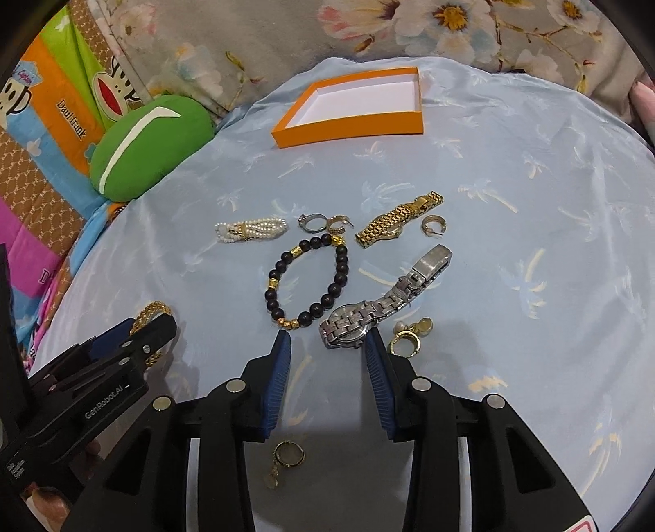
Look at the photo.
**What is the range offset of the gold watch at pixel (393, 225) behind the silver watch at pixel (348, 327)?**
Depth-wise, the gold watch at pixel (393, 225) exceeds the silver watch at pixel (348, 327) by 4.0 centimeters.

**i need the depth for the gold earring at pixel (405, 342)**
The distance between the lens and the gold earring at pixel (405, 342) is 12.2 centimeters.

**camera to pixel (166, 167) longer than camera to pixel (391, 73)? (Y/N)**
Y

